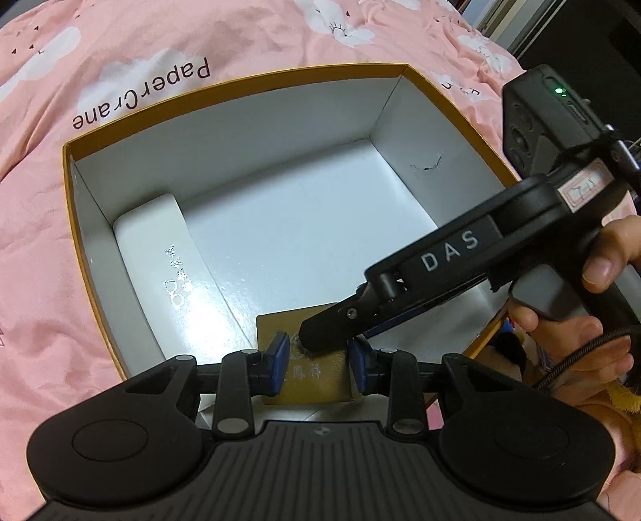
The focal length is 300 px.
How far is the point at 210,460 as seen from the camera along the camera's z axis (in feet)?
0.16

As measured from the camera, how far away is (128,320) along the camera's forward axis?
0.14 m

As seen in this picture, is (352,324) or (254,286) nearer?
(352,324)

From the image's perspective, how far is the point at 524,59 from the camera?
1258 millimetres

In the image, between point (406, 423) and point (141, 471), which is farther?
point (406, 423)

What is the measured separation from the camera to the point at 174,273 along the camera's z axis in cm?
19.4

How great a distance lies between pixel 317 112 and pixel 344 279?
5.96 inches

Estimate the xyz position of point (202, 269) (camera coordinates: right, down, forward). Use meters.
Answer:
(-0.084, 0.001, 0.201)

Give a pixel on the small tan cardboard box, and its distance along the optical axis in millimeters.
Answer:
[316, 374], 155 millimeters

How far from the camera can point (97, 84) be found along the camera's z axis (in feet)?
0.72

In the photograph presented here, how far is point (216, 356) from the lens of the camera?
184 millimetres

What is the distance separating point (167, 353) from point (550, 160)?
0.25 m

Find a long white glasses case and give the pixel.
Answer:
[168,273]

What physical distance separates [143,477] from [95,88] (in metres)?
0.38

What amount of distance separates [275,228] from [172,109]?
13.7cm

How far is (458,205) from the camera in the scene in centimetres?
27.8

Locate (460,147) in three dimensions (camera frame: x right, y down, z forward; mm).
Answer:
(130, -113, 242)

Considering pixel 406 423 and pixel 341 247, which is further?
pixel 341 247

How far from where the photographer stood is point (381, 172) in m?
0.32
